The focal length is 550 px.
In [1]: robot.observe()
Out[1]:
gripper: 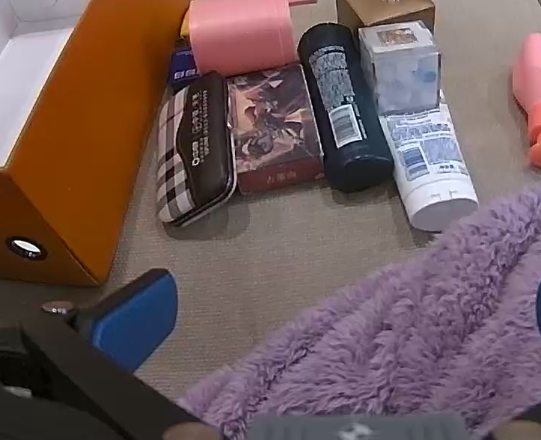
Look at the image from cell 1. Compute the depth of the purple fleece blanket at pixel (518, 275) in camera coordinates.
I'd estimate 19.0 centimetres.
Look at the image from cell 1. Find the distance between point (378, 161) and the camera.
Maybe 33.6 centimetres.
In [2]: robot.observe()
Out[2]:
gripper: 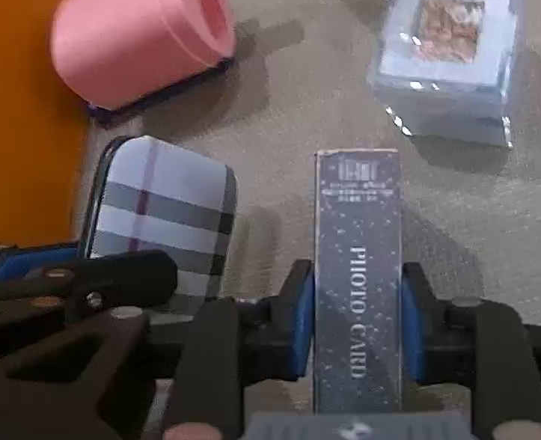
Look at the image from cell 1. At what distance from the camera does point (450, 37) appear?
42.7 centimetres or so.
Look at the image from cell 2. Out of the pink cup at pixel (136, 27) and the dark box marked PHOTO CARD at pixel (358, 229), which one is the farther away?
The pink cup is the more distant one.
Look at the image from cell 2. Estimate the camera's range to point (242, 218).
Roughly 24.2 centimetres from the viewpoint.
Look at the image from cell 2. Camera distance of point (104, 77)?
Looks like 23.8 centimetres.
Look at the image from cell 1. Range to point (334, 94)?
Point (334, 94) sits about 36.1 centimetres away.
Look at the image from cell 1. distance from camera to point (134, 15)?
That's 37.4 centimetres.
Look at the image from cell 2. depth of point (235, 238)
Around 24.2 centimetres.
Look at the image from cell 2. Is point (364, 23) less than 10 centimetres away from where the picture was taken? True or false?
False.
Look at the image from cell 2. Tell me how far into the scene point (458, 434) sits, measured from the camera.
6.1 centimetres.
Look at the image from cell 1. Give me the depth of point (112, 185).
The depth is 36.0 centimetres.
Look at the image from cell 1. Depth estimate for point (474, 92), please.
Its depth is about 38.6 centimetres.
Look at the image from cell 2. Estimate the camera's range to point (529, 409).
It's about 6.3 centimetres away.
